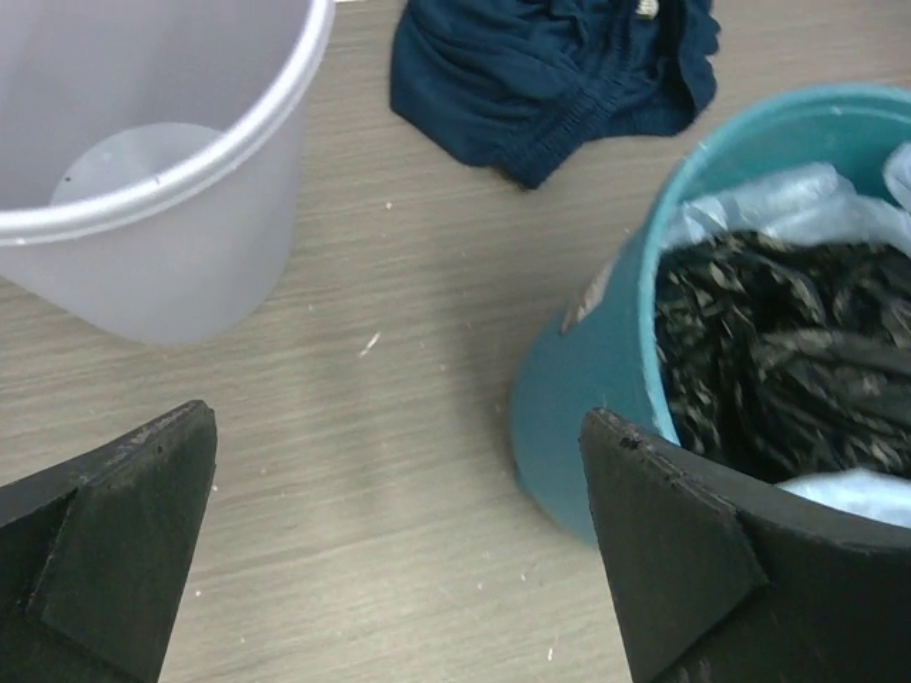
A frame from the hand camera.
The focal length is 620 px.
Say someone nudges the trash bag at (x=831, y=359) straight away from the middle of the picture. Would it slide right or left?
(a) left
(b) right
b
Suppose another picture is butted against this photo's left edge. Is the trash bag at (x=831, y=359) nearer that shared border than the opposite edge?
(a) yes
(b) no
b
